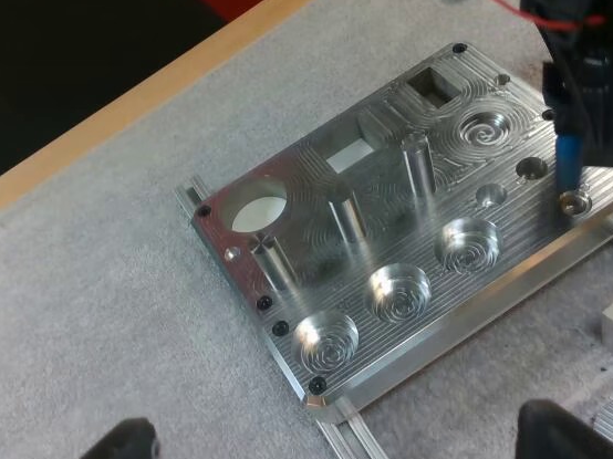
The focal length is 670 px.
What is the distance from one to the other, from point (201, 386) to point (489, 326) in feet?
0.650

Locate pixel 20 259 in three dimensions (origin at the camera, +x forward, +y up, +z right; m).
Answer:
(0.583, -0.026, -0.245)

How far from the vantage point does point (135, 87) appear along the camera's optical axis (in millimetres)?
683

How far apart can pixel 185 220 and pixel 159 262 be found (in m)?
0.042

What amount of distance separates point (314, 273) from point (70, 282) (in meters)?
0.237

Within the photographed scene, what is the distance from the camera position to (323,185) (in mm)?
462

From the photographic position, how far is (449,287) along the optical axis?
393 millimetres

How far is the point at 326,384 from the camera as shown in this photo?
1.238ft

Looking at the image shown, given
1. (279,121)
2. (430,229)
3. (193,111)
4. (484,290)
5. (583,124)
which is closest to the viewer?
(583,124)

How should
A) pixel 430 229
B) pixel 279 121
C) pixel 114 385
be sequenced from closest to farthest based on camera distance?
1. pixel 430 229
2. pixel 114 385
3. pixel 279 121

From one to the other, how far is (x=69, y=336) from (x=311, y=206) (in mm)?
220

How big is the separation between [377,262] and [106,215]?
27.7cm

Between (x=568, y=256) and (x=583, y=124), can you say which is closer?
(x=583, y=124)

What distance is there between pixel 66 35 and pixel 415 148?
26.42 inches

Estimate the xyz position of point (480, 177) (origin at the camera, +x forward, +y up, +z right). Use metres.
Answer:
(0.430, 0.033, 0.111)

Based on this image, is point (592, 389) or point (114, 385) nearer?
point (592, 389)

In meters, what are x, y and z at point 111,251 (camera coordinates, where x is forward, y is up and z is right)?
(0.560, -0.018, -0.161)

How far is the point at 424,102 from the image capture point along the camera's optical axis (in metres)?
0.481

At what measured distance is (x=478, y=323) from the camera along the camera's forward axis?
1.329ft

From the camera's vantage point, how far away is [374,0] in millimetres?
654

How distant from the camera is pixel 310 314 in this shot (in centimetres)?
40.6

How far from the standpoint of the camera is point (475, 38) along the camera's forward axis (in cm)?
58.7

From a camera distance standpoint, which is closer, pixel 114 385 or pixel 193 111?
pixel 114 385
